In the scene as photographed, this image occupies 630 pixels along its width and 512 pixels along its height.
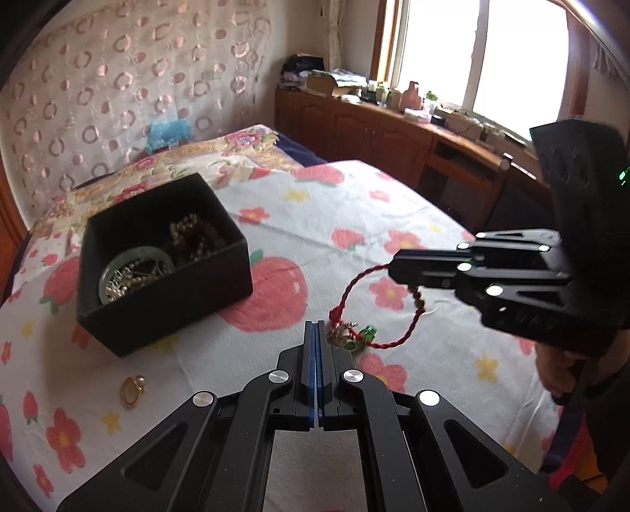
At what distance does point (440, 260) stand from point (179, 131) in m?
2.011

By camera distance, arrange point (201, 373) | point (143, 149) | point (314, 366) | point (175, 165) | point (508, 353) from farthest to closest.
point (143, 149) > point (175, 165) > point (508, 353) > point (201, 373) > point (314, 366)

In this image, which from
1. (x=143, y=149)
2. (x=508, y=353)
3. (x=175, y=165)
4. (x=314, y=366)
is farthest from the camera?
(x=143, y=149)

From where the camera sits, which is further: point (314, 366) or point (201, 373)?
point (201, 373)

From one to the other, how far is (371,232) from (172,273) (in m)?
0.202

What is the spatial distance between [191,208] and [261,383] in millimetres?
208

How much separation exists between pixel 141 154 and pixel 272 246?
1972 mm

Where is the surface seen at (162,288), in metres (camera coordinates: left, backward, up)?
(0.092, -0.125, -0.012)

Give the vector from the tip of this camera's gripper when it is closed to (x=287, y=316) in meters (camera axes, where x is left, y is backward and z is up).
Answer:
(0.020, -0.049, -0.002)

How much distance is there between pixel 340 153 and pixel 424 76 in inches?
36.49

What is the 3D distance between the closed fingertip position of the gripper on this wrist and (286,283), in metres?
0.077

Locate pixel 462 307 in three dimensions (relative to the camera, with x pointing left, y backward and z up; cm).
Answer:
(-14.3, -20.0, -3.8)

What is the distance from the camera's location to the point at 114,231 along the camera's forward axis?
17.4 cm

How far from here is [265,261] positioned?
21.5 cm

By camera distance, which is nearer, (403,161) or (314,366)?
(314,366)

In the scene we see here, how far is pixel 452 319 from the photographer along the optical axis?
190 mm

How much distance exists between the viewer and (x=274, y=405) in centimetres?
6.9

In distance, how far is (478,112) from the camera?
1.037 meters

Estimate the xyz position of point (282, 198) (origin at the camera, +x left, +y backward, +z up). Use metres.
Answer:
(0.039, -0.287, 0.085)

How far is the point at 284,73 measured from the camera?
161.8 cm

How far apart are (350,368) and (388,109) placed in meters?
1.668

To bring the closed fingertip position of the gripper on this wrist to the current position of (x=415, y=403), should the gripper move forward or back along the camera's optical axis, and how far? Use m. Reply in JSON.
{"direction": "back", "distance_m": 0.068}

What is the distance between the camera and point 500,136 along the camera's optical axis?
917mm

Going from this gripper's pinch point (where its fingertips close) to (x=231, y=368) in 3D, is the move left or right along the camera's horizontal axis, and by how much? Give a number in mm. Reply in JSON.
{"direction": "left", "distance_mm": 56}

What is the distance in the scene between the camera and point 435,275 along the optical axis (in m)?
0.125

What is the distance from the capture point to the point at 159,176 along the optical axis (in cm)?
88.2

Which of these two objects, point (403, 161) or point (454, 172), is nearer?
point (454, 172)
